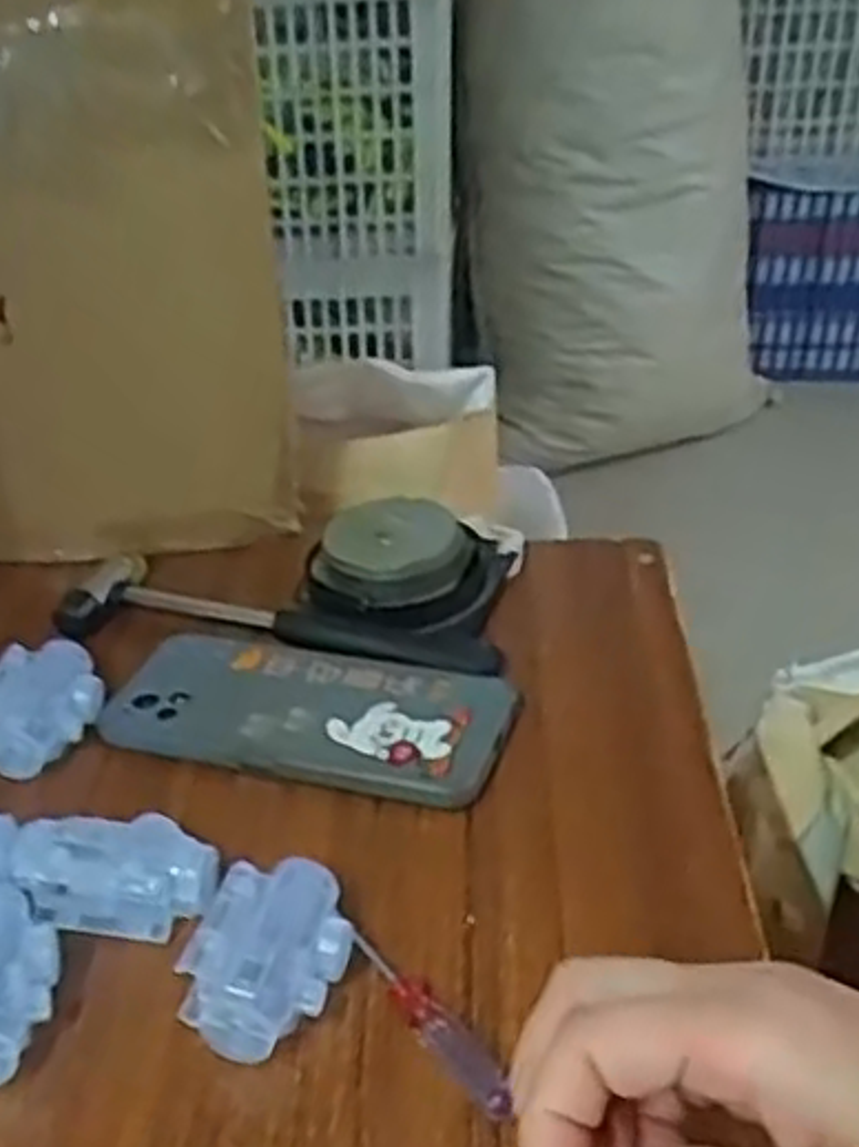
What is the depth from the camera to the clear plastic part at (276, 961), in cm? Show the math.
Edges: (249, 863), (249, 1065)
Physical size across the view: about 6.6 cm
Apparent size = 1065 - 863 = 202 px
Focal length: about 1250 px
Distance from the camera = focal length * physical size / apparent size = 1250 * 6.6 / 202 = 40.8 cm
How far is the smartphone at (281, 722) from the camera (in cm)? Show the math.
Edges: (120, 688), (503, 752)
Physical size across the view: about 16.3 cm
Apparent size = sqrt((503 - 120)^2 + (752 - 688)^2) = 388 px
Distance from the camera = focal length * physical size / apparent size = 1250 * 16.3 / 388 = 52.5 cm
